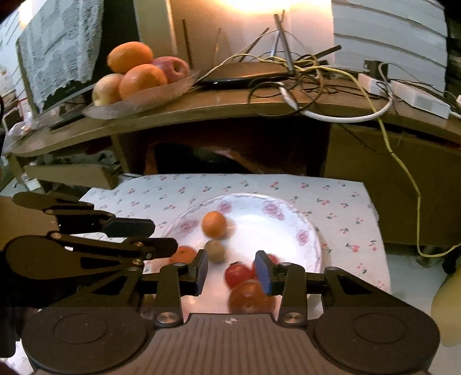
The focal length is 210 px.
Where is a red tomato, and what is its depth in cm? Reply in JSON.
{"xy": [237, 272], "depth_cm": 19.8}
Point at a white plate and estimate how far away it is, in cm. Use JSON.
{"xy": [264, 223], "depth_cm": 26.6}
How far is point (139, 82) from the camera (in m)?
0.276
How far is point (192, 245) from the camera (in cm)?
26.2
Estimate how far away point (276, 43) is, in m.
0.410
